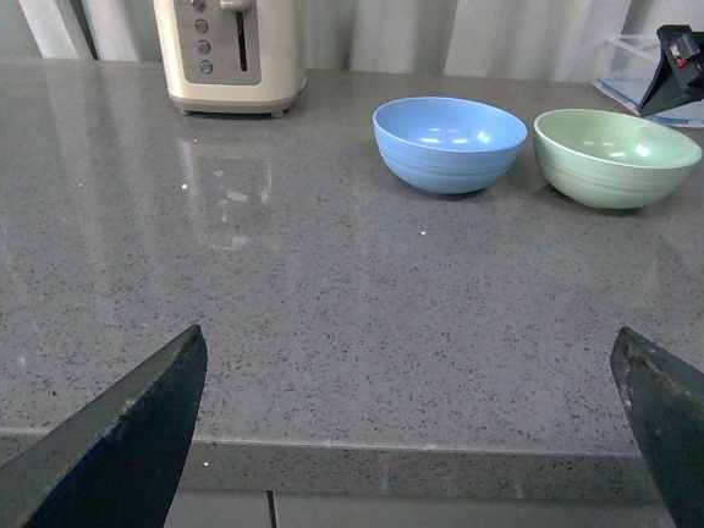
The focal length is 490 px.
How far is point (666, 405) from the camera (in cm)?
8.4
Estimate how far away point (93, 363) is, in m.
0.253
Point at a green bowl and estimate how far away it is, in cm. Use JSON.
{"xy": [632, 168], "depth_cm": 35.9}
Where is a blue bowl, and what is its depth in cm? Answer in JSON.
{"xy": [441, 131], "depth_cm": 48.3}
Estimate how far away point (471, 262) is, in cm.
34.5
